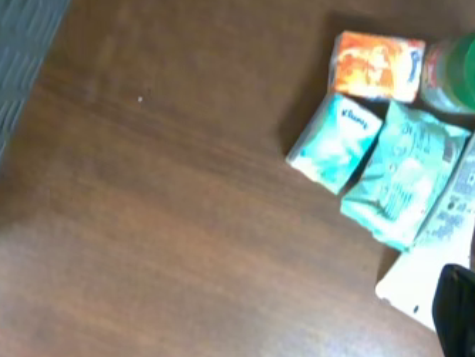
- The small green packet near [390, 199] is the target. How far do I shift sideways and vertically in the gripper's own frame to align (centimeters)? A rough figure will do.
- 15 cm right, 15 cm down.
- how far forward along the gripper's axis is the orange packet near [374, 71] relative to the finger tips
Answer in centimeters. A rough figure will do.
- 31 cm.
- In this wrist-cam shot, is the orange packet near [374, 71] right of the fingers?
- Yes.
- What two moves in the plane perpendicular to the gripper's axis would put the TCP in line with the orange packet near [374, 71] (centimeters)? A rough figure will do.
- 14 cm right, 6 cm down.
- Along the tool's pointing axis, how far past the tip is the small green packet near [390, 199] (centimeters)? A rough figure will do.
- 25 cm.
